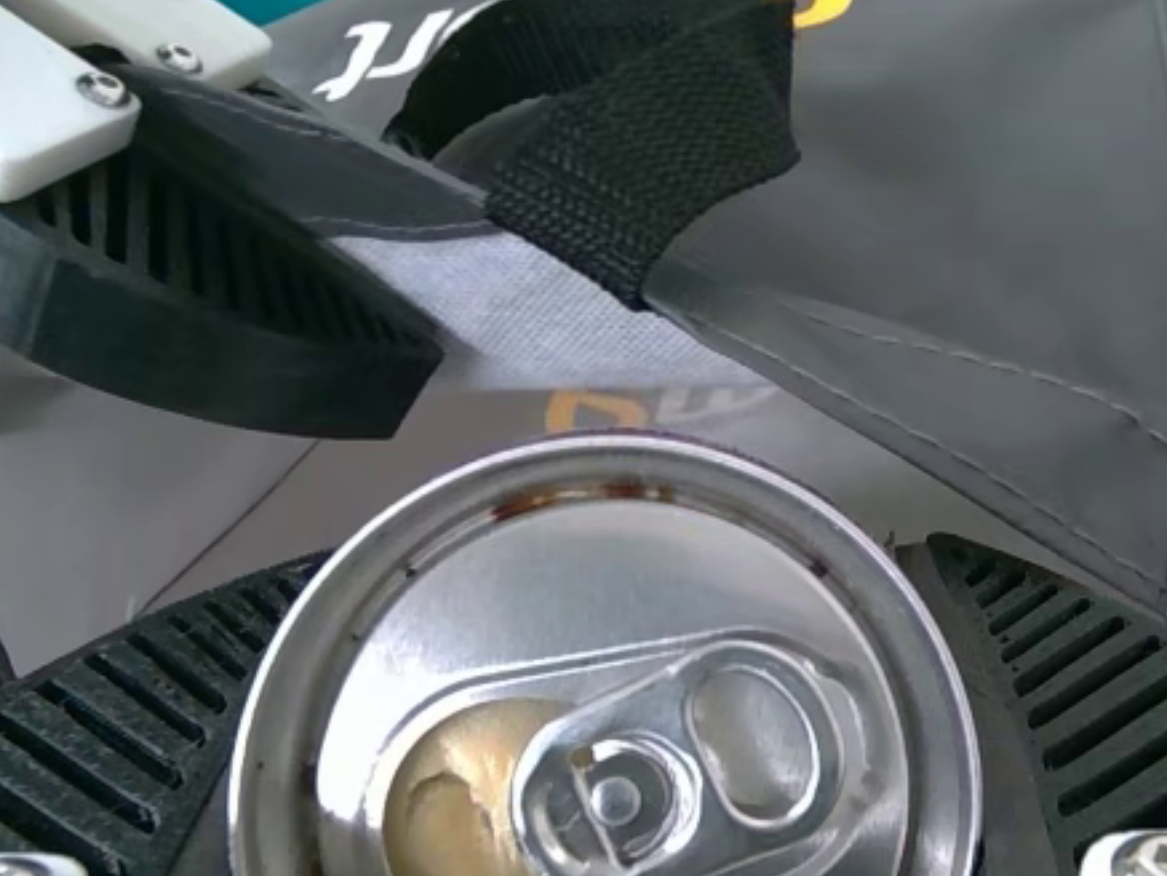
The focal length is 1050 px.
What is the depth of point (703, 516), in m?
0.084
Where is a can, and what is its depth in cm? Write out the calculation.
Position in the image: (604, 805)
Endpoints: (230, 789), (978, 789)
Apparent span = 978 - 230 = 748 px
Actual span ≈ 5.5 cm
Distance = focal length × actual span / apparent span = 1050 × 5.5 / 748 = 7.7 cm
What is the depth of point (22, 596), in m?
0.220
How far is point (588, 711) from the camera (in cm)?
8.0
